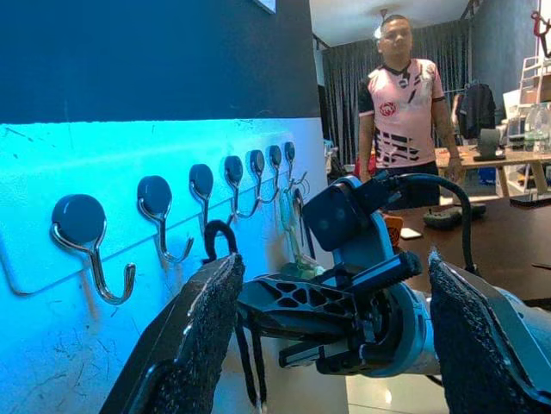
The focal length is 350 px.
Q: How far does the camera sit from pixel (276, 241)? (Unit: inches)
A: 12.9
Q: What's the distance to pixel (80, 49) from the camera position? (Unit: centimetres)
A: 14.5
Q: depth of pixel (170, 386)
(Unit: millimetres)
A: 66
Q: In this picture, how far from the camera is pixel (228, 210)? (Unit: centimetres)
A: 24.4
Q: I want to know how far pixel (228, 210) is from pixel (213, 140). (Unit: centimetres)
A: 4.8
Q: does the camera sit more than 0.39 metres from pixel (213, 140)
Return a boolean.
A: False
